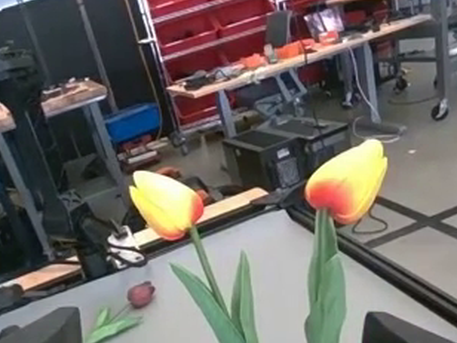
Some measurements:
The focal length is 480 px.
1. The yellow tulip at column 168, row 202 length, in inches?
1.8 inches
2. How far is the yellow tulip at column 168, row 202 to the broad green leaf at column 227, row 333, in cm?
8.6 centimetres
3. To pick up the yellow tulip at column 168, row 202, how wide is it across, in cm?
3.0 centimetres
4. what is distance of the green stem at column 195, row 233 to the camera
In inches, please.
11.5 inches
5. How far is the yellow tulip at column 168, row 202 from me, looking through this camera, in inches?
11.2 inches
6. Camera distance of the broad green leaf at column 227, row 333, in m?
0.289 metres
